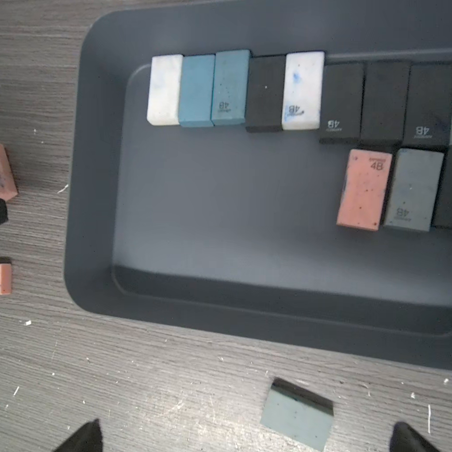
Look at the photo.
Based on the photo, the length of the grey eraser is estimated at 2 inches.
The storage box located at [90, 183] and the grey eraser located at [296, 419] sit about 8 inches from each other.
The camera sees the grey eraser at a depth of 8 inches.
